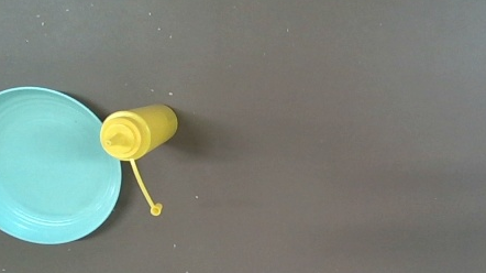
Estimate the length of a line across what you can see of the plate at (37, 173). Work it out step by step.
Actual size: about 19.7 cm
Edges: (2, 92), (72, 240)
Size in pixels = sqrt((72 - 2)^2 + (240 - 92)^2) = 164 px
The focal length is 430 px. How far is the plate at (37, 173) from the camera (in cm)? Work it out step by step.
Distance = focal length * actual size / size in pixels = 430 * 19.7 / 164 = 51.7 cm
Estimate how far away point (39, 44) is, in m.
0.51
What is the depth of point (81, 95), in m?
0.53
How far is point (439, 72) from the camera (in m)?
0.53
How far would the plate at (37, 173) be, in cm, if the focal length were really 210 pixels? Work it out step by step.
Distance = focal length * actual size / size in pixels = 210 * 19.7 / 164 = 25.2 cm
